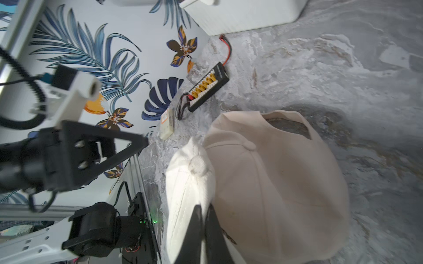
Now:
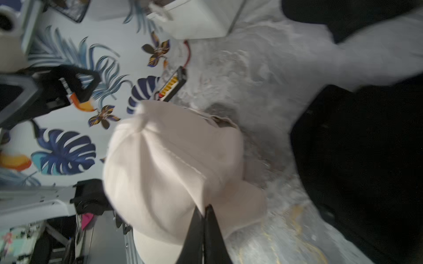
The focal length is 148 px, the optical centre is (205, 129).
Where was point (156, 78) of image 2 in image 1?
[179, 80]
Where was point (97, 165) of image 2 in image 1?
[101, 180]
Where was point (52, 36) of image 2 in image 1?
[64, 18]
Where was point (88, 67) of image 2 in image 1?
[104, 60]
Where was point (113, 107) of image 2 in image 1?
[126, 110]
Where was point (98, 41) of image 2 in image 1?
[119, 30]
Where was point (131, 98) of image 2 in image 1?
[148, 101]
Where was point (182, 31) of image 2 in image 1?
[222, 22]
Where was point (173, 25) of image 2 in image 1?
[216, 12]
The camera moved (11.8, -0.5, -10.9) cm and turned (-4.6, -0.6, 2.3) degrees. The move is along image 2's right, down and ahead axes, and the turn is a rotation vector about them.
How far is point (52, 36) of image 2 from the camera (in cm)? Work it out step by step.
Match in image 1: (64, 18)
Lens distortion: small, but non-square pixels can throw off triangulation
Depth ≈ 46.5 cm
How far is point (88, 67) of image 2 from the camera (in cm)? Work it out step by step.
Match in image 1: (104, 60)
Lens distortion: small, but non-square pixels can throw off triangulation
Depth ≈ 54.4 cm
